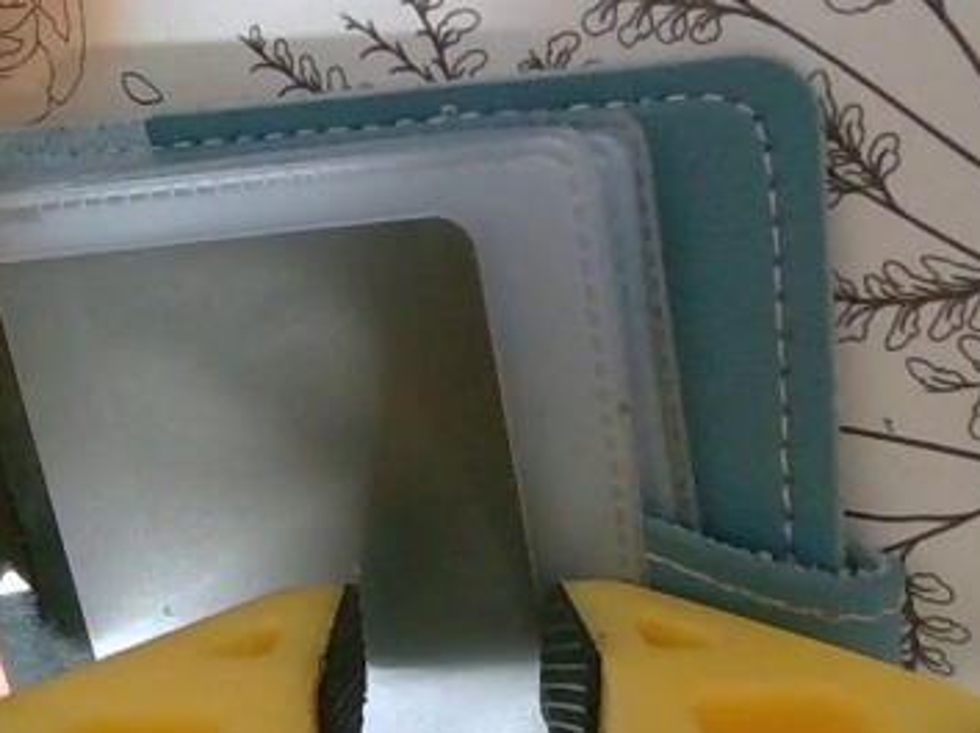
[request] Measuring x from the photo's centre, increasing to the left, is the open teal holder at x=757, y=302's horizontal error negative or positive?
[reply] negative
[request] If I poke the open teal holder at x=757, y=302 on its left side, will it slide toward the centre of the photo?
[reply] no
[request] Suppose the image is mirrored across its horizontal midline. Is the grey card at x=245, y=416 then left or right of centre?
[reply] left
